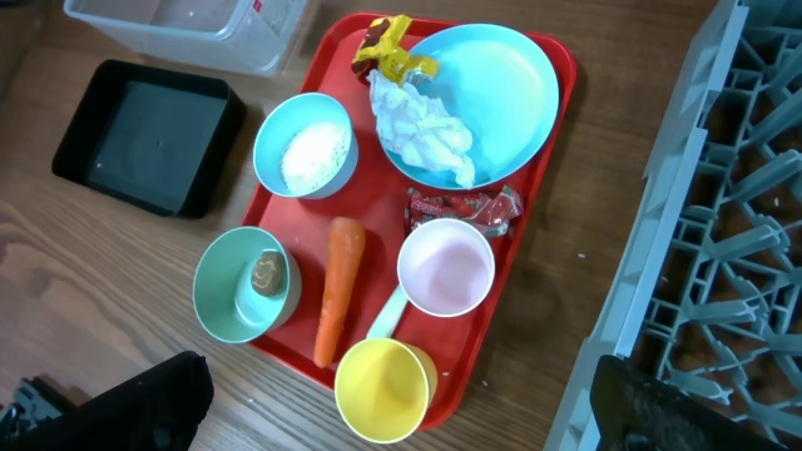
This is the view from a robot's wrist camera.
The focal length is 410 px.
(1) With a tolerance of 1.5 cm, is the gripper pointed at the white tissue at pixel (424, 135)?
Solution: No
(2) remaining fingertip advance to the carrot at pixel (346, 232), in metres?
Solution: 0.287 m
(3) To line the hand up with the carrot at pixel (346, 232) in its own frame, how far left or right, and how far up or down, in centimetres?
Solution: 5.1 cm left; 10.1 cm down
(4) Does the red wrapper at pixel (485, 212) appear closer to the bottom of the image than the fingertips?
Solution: No
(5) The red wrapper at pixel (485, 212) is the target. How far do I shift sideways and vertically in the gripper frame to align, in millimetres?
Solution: 79 mm right; 72 mm down
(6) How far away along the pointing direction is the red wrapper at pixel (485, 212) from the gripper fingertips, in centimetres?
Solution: 27.0 cm
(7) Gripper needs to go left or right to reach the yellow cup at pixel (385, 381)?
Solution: Left
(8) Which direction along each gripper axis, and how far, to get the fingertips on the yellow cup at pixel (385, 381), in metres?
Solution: 0.012 m left; 0.216 m down; 0.209 m forward
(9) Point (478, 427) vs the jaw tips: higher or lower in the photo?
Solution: Lower
